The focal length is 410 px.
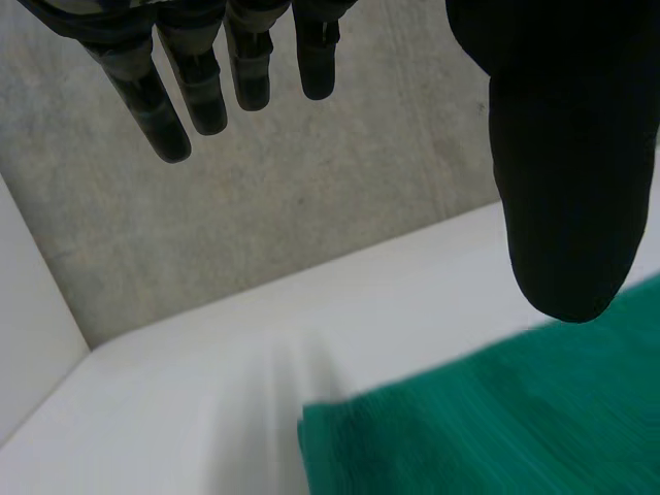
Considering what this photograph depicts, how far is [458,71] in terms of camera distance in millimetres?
602

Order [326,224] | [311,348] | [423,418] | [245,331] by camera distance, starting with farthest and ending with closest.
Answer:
[326,224], [245,331], [311,348], [423,418]

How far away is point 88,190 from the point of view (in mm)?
548

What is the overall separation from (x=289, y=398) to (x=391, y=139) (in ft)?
1.422

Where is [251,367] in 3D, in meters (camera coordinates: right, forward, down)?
(-0.070, 0.357, 0.103)

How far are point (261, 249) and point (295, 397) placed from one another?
341mm

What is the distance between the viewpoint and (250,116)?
56.4 centimetres

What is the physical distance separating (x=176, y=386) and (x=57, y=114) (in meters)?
0.404

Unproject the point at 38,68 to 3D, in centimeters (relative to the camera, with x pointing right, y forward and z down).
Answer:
(-37.3, 51.1, -23.3)

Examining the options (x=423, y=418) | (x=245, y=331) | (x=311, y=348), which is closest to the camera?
(x=423, y=418)

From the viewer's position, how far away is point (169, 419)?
0.314 m

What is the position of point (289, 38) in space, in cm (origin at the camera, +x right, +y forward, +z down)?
(-5.7, 55.4, -29.2)

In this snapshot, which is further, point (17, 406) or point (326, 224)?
point (326, 224)

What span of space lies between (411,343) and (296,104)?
1.300 feet

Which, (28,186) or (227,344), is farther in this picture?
(28,186)

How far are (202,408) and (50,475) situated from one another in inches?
4.53

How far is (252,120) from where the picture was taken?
0.566m

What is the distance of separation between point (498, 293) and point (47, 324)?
1.740ft

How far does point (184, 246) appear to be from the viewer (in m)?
0.583

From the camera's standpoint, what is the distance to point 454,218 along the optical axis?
25.19 inches

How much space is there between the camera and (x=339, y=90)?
579 millimetres

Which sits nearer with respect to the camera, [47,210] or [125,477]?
[125,477]

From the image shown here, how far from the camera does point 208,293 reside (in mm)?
602
